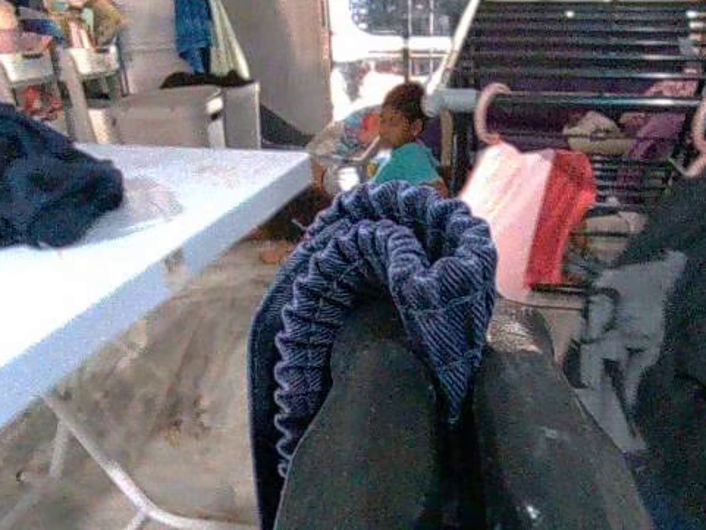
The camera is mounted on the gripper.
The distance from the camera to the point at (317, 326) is 101 millimetres.
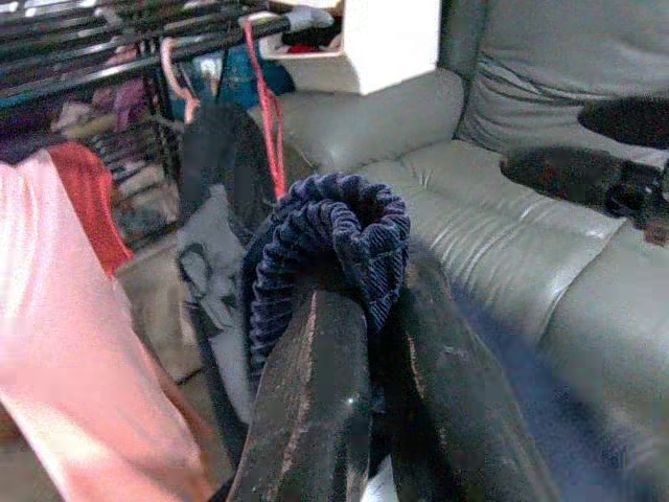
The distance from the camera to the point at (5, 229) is 449 millimetres.
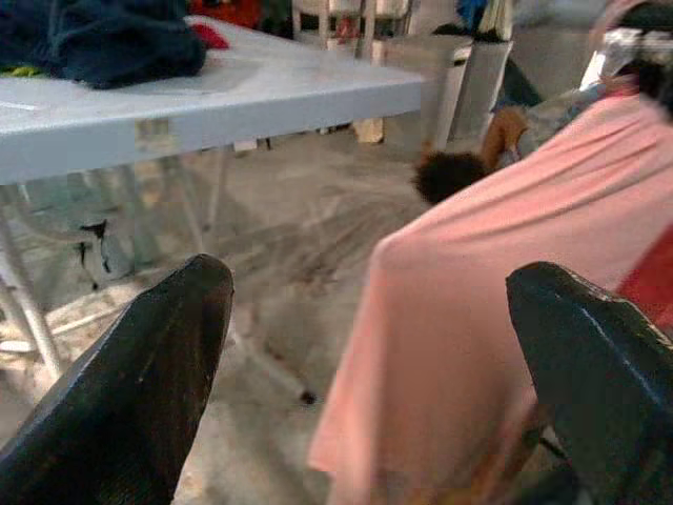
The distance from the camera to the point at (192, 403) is 77 millimetres.
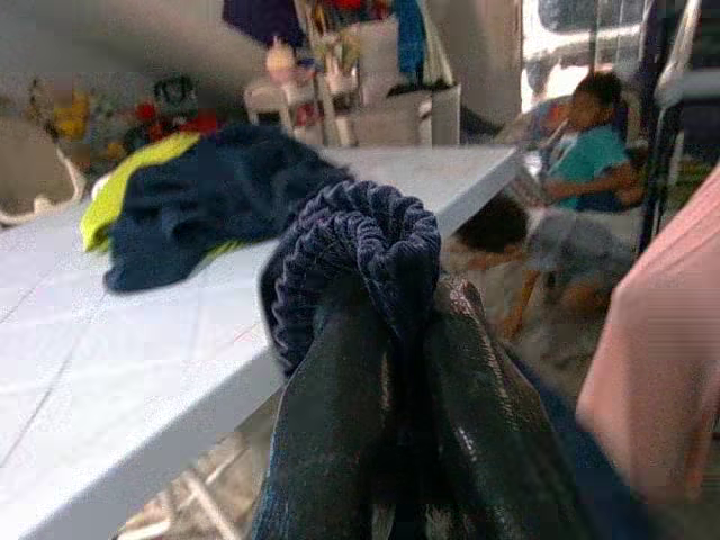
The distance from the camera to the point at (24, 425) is 337 millimetres.
